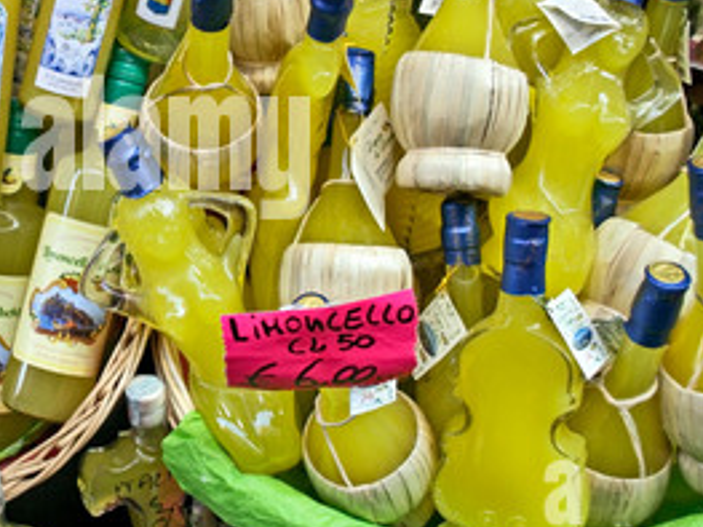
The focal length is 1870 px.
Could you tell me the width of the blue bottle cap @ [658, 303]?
0.1 feet
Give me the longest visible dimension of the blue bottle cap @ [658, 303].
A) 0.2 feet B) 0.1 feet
A
